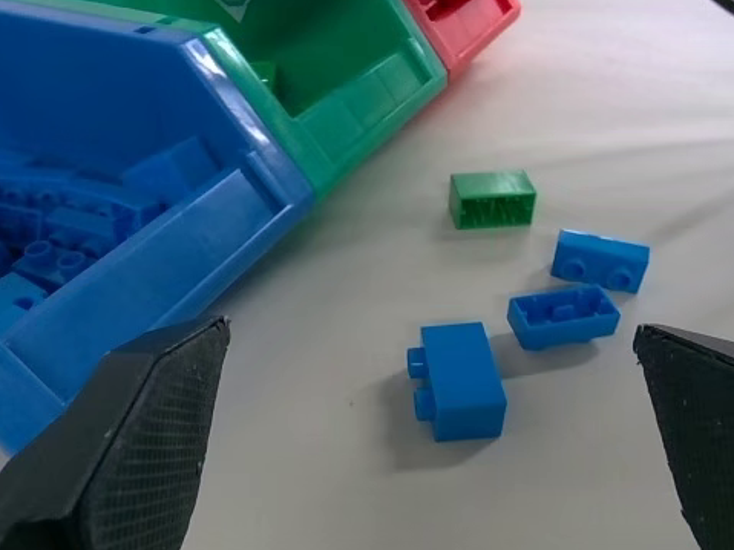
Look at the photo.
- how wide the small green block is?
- 2.3 cm
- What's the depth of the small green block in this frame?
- 25.2 cm
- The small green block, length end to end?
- 3.6 cm
